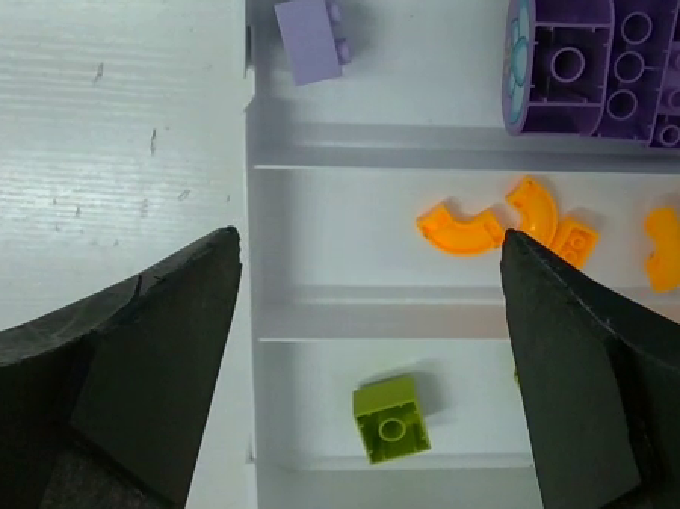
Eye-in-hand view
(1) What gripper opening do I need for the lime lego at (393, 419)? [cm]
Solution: approx. 3.2 centimetres
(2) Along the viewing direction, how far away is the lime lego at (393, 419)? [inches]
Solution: approx. 11.3 inches
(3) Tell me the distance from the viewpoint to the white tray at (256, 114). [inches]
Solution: approx. 9.9 inches
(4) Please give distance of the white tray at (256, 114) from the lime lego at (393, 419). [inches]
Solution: approx. 6.3 inches
